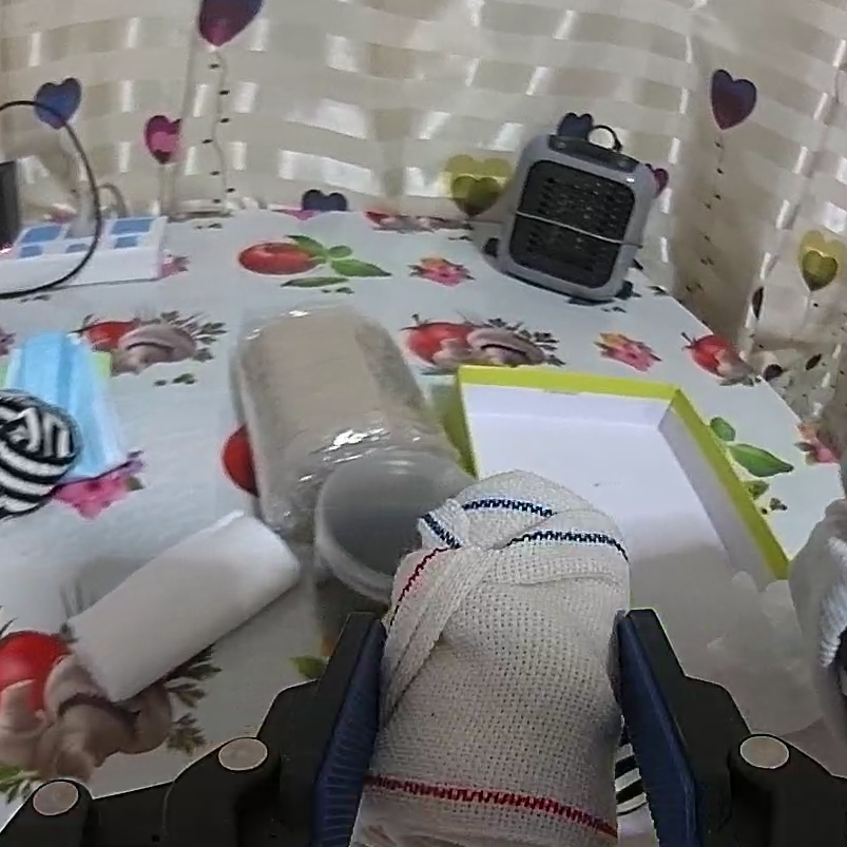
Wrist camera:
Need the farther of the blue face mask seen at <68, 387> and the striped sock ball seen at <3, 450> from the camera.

blue face mask

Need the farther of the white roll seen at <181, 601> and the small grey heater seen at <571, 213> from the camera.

small grey heater

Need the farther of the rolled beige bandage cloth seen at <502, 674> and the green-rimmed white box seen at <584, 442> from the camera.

green-rimmed white box

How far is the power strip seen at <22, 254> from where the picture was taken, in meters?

0.391

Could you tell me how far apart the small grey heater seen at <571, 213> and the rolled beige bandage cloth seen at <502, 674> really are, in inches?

19.2

